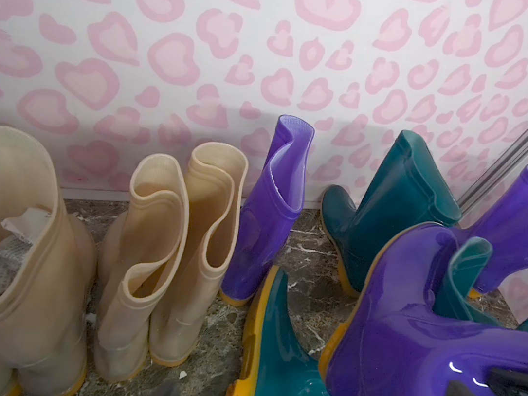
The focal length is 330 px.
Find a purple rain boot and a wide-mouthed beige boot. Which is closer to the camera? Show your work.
Purple rain boot: at (273, 206), depth ≈ 38.5 cm
Wide-mouthed beige boot: at (143, 242), depth ≈ 33.1 cm
Comparison: 33.1 < 38.5
Closer: wide-mouthed beige boot
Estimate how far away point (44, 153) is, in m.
0.261
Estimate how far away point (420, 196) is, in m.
0.457
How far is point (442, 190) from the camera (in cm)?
45.1
